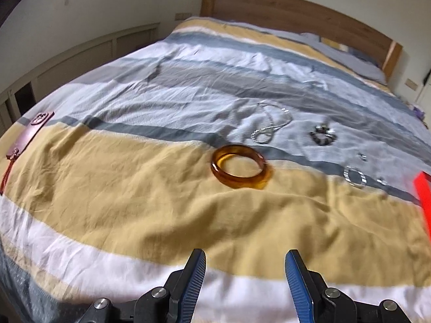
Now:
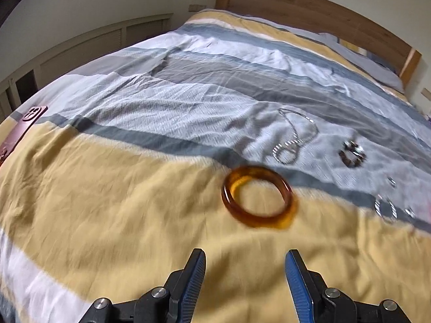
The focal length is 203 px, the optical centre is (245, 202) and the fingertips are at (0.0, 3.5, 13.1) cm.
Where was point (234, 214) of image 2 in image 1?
[220, 178]
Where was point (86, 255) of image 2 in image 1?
[102, 216]
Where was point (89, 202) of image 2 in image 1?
[104, 178]
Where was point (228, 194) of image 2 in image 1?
[216, 165]
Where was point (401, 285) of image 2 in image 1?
[372, 235]
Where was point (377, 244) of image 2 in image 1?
[346, 202]
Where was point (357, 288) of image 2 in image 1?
[325, 231]
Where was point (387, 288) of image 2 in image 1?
[356, 234]
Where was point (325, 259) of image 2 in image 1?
[294, 208]
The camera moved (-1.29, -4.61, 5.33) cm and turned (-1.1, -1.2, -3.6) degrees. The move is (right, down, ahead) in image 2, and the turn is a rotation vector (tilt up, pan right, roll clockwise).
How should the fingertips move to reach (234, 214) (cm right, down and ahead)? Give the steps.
In image 1: (220, 178)
Lens distortion: small
With the camera's turn undone = (220, 178) rotated by (1.1, 1.2, 3.6) degrees = (226, 173)
Shift in y = 173 - 214 = -41 px
Pixels from centre = 173 - 202 = -29 px
Depth = (focal length * move down - pixels from centre * move ahead) / shift = (203 * (-4.61) - (-29) * 5.33) / (-41) = (-935.83 - (-154.57)) / (-41) = -781.26 / (-41) = 19.1 cm
Right of the camera = (x - centre x) * depth / focal length = (234 - 245) * 19.1 / 203 = -1.0 cm
Down from the camera = (y - centre y) * depth / focal length = (214 - 202) * 19.1 / 203 = 1.1 cm
From the fingertips = (right, down, depth) - fingertips = (-1.0, 1.1, 19.1) - (0.0, 3.5, 13.1) = (-1.0, -2.4, 6.0) cm
Between the fingers? no
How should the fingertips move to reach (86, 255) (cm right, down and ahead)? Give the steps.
In image 1: (102, 216)
Lens distortion: too large to triangulate
Depth: about 13.8 cm
Right of the camera: about -14.5 cm
Down from the camera: about 4.8 cm
From the fingertips = (right, down, depth) - fingertips = (-14.5, 4.8, 13.8) - (0.0, 3.5, 13.1) = (-14.5, 1.3, 0.7) cm
Between the fingers? no
